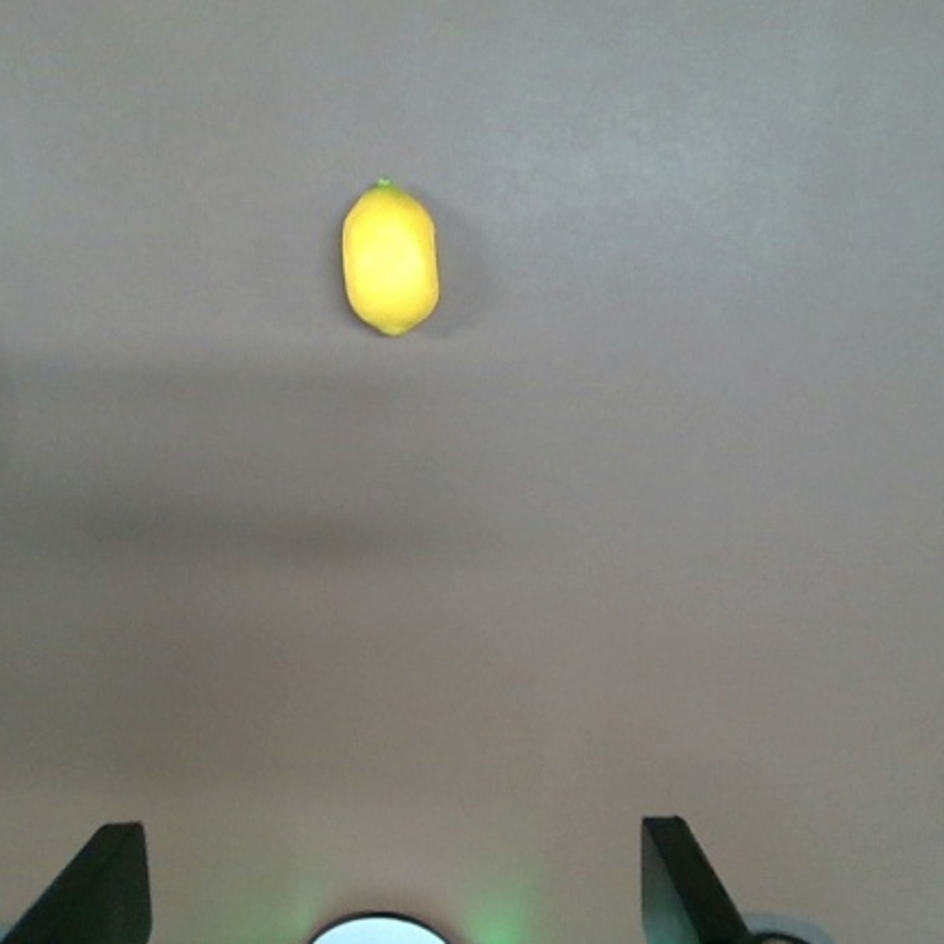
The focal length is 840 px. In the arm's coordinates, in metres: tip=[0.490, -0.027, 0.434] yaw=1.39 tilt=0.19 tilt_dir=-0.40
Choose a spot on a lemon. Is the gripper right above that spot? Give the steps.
Lemon: at (387, 233)
Spot straight below the gripper: (456, 424)
Gap right in the image ≈ -0.037 m
Gap up in the image ≈ 0.122 m
Image right, in the arm's axes = (cos(yaw), sin(yaw)) = (cos(1.39), sin(1.39)) = (0.180, 0.984)
Image up, in the arm's axes = (-sin(yaw), cos(yaw)) = (-0.984, 0.180)
Move = gap right · image right + gap up · image up = -0.037 · (0.180, 0.984) + 0.122 · (-0.984, 0.180) = (-0.127, -0.014) m
Goal = tip + move = (0.490, -0.027) + (-0.127, -0.014) = (0.363, -0.041) m
Distance to move = √((-0.127)² + (-0.014)²) = 0.128 m
Lined up (within 0.02 m)? 0.128 ≥ 0.02, so no
